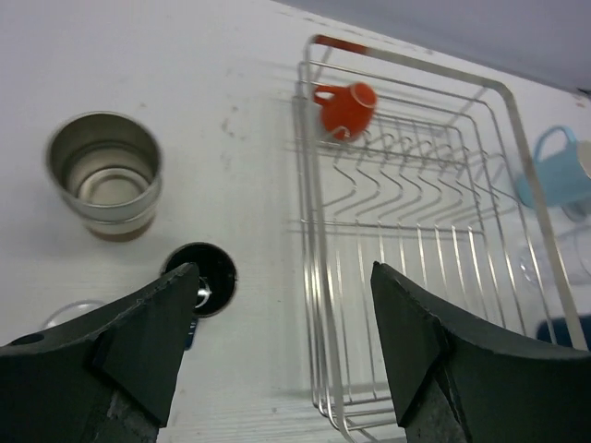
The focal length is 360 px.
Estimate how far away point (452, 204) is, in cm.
53.2
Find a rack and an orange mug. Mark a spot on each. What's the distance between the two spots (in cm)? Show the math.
Rack: at (413, 196), depth ≈ 50.8 cm
Orange mug: at (349, 108), depth ≈ 42.7 cm
Gap in the image plane ≈ 14.0 cm
Depth gap = 50.8 - 42.7 = 8.1 cm
Distance = √(gap in the image plane² + depth gap²) = √(14.0² + 8.1²) = 16.2 cm
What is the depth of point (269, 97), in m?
0.47
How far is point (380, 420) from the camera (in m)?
0.40
